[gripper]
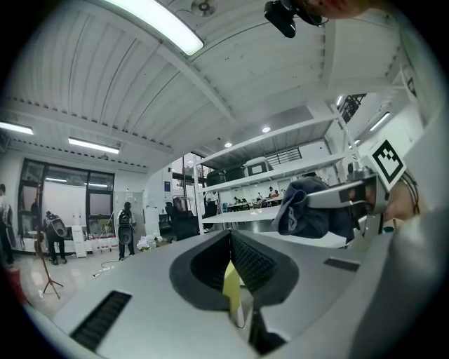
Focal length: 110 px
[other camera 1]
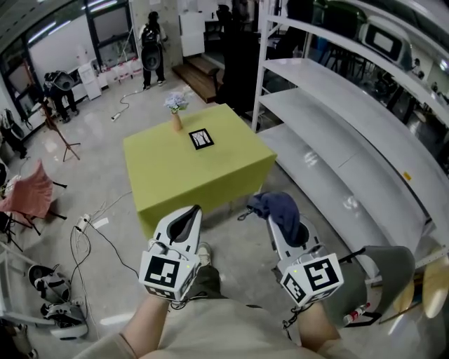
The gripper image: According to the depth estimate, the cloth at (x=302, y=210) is 0.5 feet from the camera.
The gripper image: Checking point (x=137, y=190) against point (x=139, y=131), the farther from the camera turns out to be point (x=137, y=190).
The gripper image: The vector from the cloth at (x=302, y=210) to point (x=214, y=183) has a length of 4.6 feet.
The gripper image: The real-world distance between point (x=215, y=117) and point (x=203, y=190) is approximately 5.2 feet.
